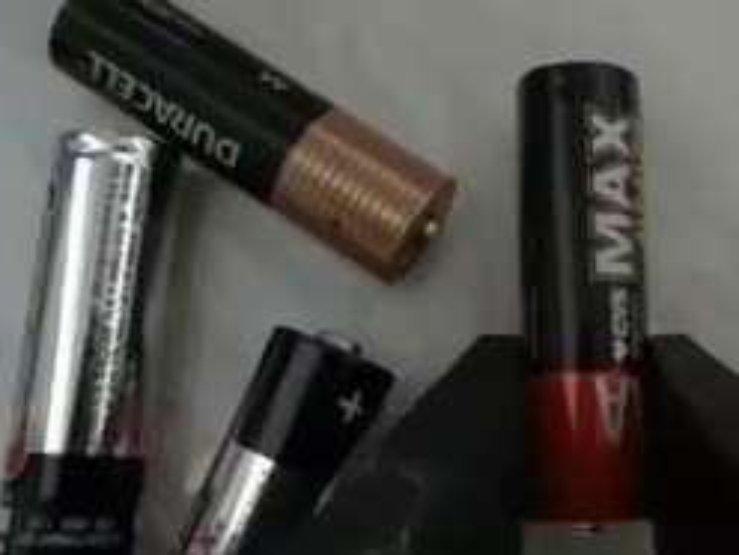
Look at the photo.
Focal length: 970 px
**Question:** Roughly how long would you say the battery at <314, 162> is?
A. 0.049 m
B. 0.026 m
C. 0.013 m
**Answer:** A

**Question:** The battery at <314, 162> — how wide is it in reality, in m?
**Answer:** 0.013 m

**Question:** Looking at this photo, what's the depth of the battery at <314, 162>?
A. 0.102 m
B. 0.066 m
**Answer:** A

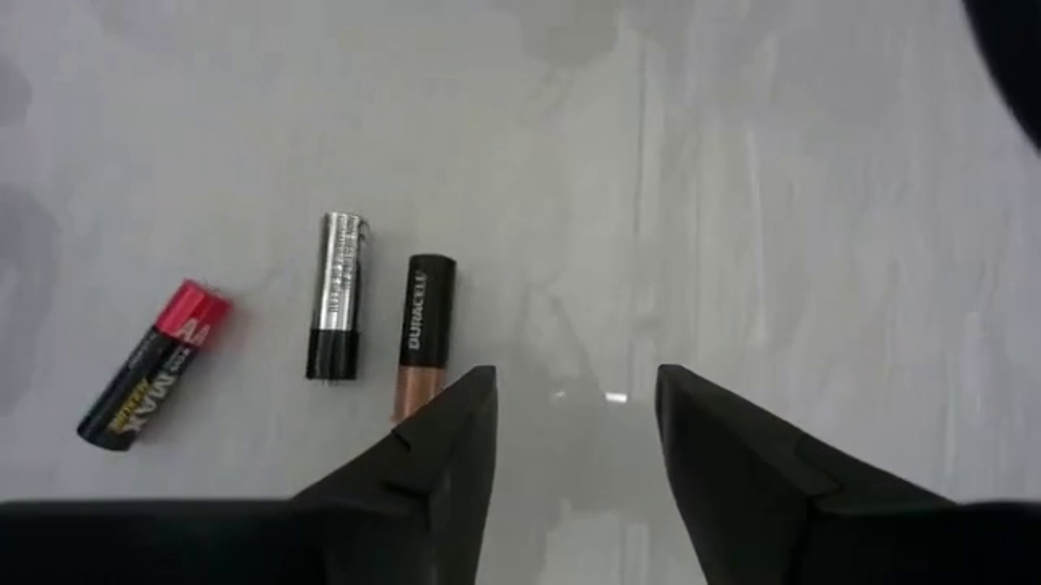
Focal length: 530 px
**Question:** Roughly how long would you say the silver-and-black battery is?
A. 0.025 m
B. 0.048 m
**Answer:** B

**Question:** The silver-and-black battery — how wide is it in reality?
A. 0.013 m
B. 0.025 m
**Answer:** A

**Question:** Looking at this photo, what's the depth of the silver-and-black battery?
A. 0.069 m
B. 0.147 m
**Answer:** B

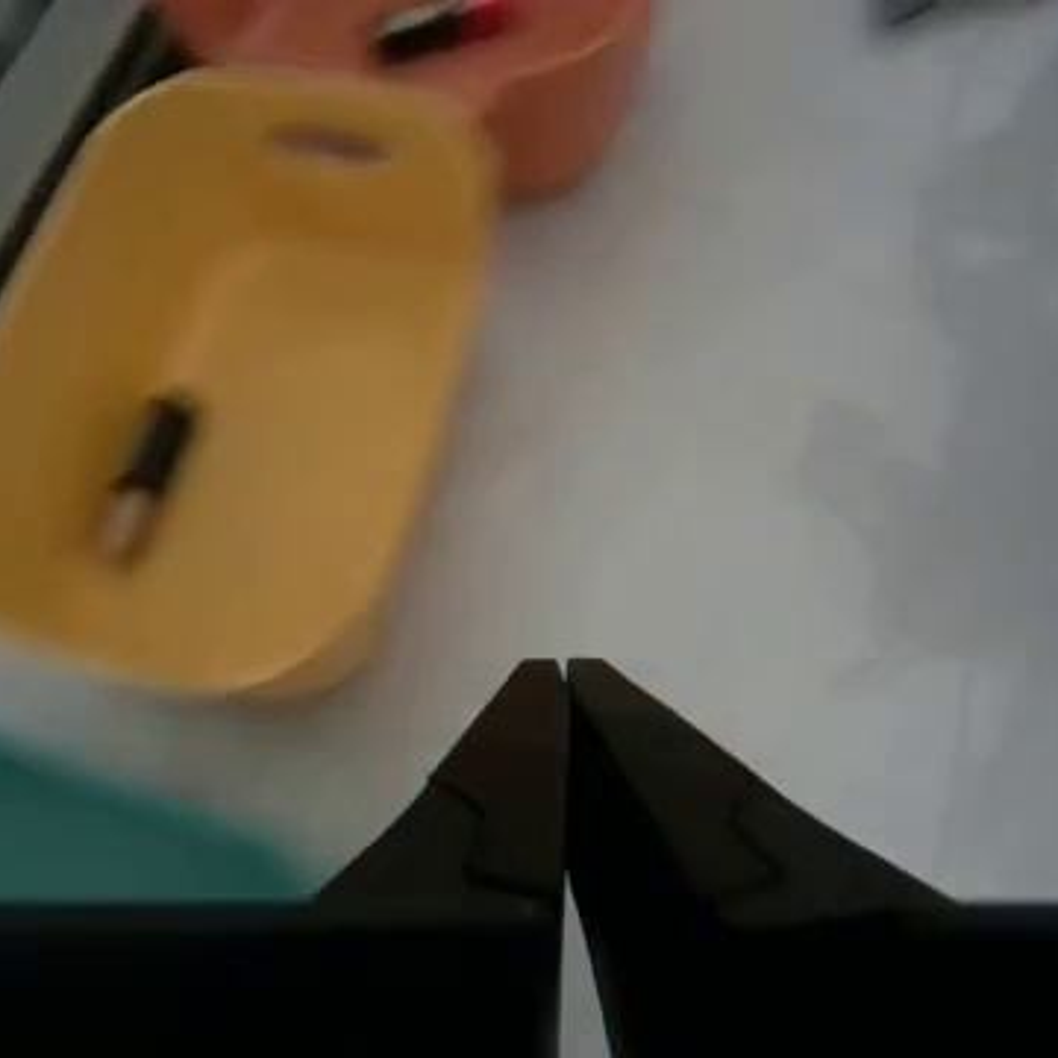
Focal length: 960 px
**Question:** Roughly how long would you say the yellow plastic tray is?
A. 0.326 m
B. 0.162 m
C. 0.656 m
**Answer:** B

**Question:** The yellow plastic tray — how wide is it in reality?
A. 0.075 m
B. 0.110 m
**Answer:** B

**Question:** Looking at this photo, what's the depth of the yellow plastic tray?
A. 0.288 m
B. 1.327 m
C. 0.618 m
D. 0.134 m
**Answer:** A

